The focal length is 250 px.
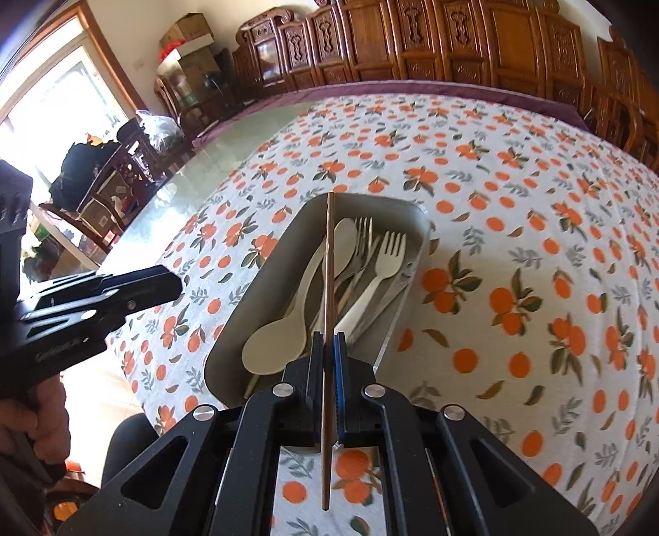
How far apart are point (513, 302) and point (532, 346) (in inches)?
1.72

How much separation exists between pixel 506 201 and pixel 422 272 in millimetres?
149

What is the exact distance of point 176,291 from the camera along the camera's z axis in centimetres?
14.0

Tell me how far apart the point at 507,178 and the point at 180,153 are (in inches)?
72.11

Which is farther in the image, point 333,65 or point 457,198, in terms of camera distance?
point 333,65

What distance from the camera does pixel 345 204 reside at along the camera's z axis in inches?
9.40

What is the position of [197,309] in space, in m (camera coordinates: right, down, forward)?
(-0.162, 0.039, 0.283)

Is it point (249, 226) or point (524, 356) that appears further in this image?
point (249, 226)

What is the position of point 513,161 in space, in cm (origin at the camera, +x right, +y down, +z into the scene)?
(26.7, -16.8, 26.4)

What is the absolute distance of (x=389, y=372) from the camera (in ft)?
0.600

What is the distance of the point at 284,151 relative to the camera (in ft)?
1.469

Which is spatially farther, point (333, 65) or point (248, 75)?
point (248, 75)

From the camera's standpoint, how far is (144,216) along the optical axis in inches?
21.97

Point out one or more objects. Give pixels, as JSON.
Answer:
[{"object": "thin brown chopstick", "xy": [330, 256]}]

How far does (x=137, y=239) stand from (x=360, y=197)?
0.560m

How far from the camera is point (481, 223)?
229 millimetres

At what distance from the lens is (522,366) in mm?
147

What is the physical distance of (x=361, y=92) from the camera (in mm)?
872
